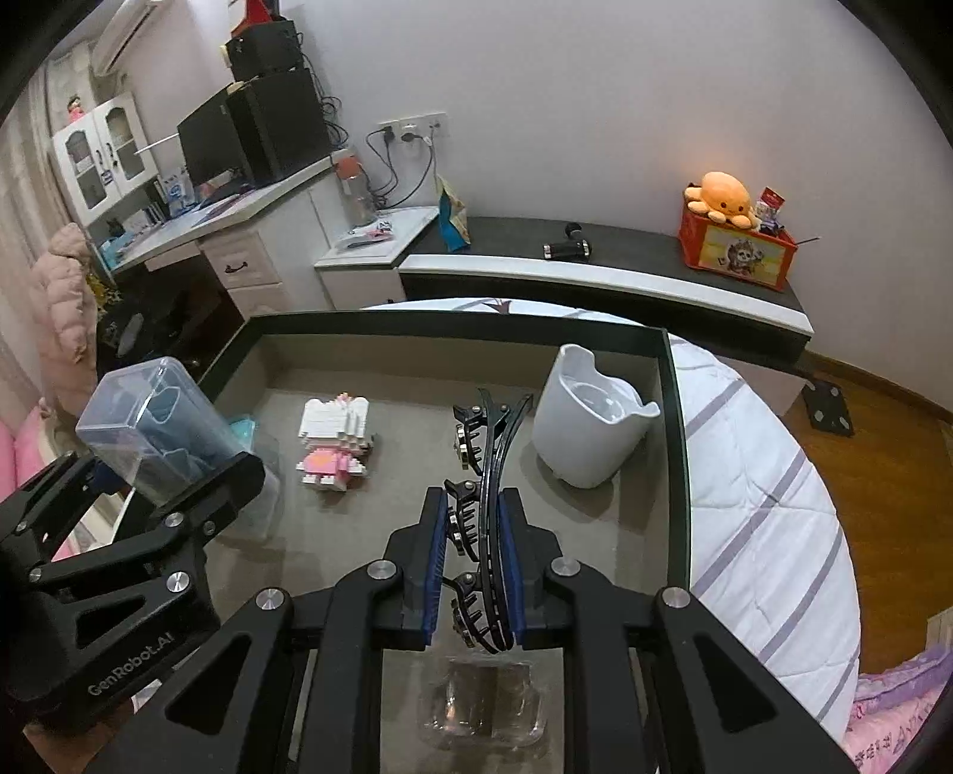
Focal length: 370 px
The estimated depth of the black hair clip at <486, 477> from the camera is one hundred twenty-one millimetres.
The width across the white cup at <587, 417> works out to fifty-one millimetres.
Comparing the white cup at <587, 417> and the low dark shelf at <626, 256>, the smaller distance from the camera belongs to the white cup.
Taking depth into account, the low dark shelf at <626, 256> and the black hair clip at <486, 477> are nine hundred sixty-three millimetres apart.
